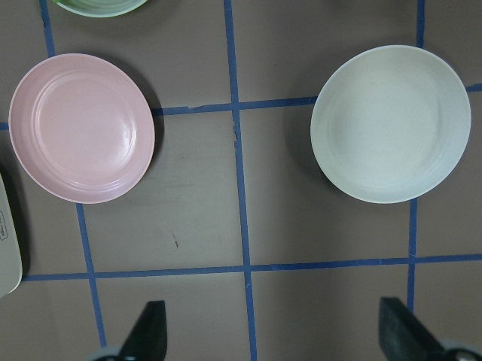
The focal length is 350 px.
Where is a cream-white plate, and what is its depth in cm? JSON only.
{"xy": [390, 122], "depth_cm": 45.6}
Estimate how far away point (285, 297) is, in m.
0.527
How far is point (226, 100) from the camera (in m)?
0.468
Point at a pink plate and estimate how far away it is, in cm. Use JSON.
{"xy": [82, 125], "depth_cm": 48.3}
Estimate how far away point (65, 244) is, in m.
0.526
